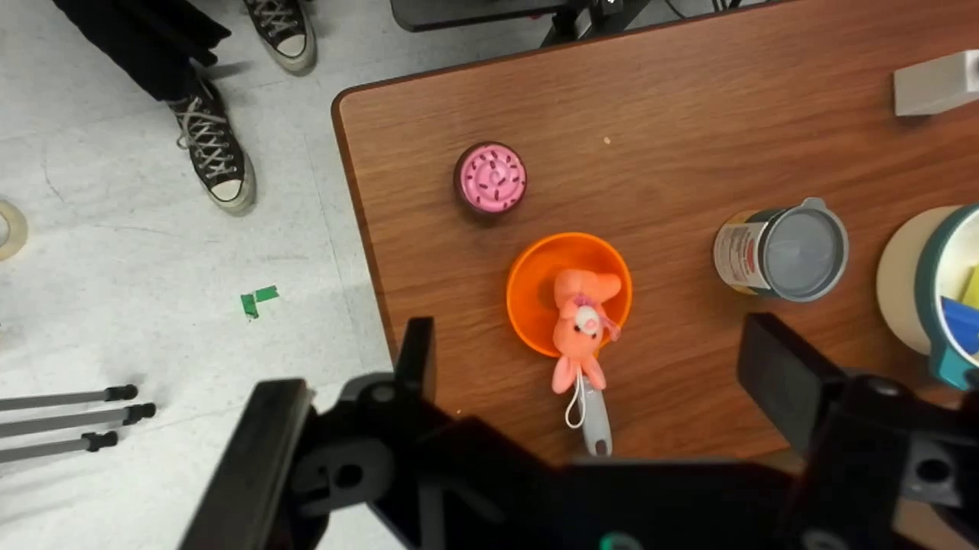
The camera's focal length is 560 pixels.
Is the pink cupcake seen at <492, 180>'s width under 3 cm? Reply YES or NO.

NO

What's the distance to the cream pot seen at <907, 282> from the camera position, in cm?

41.6 cm

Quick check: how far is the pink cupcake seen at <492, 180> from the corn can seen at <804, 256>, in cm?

22.0 cm

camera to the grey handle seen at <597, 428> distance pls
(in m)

0.396 m

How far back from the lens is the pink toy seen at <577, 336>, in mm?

378 mm

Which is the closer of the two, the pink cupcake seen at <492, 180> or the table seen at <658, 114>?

The pink cupcake

